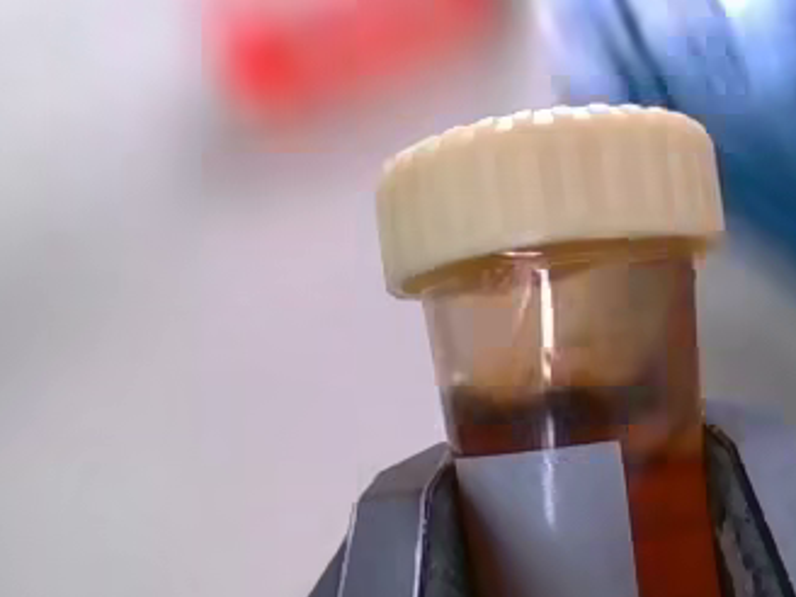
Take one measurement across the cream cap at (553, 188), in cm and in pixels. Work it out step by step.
Real size ≈ 3.0 cm
Endpoints: (380, 217), (713, 163)
Apparent size = √((713 - 380)² + (217 - 163)²) = 337 px
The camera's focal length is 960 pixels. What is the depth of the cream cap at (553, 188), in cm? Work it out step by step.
Distance = focal length · real size / apparent size = 960 · 3.0 / 337 = 8.5 cm
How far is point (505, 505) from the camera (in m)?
0.084
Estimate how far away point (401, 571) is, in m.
0.076
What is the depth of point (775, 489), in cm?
7.8
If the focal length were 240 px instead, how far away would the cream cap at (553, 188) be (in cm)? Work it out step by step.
Distance = focal length · real size / apparent size = 240 · 3.0 / 337 = 2.1 cm
